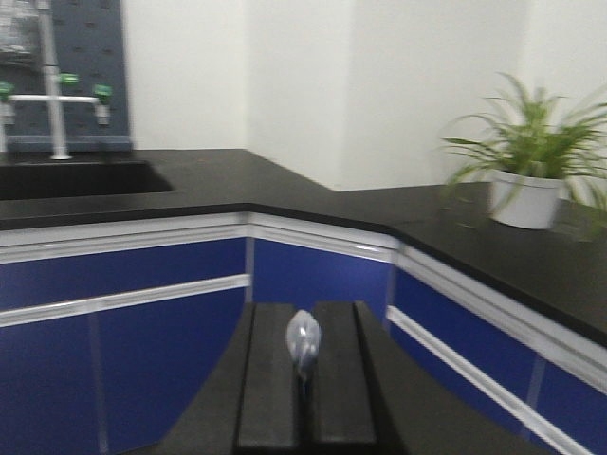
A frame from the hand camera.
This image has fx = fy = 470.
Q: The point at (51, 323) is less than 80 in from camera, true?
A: Yes
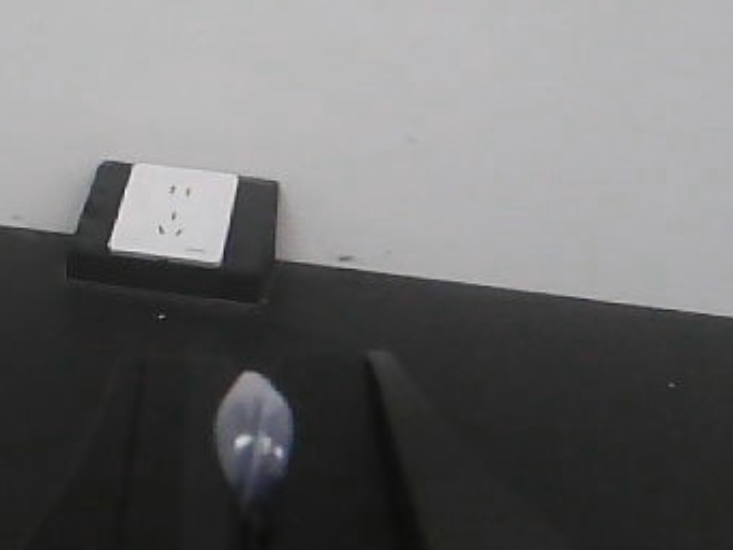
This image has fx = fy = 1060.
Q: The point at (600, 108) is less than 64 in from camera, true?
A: Yes
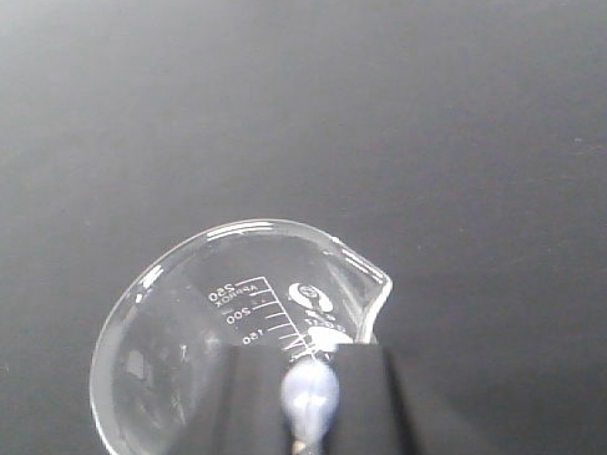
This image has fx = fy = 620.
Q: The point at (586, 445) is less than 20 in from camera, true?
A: Yes
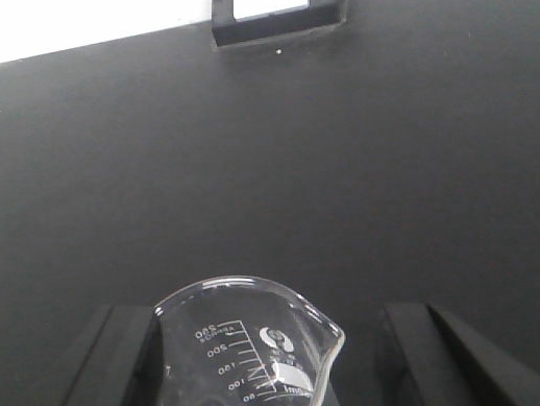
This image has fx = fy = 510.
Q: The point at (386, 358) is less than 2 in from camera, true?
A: No
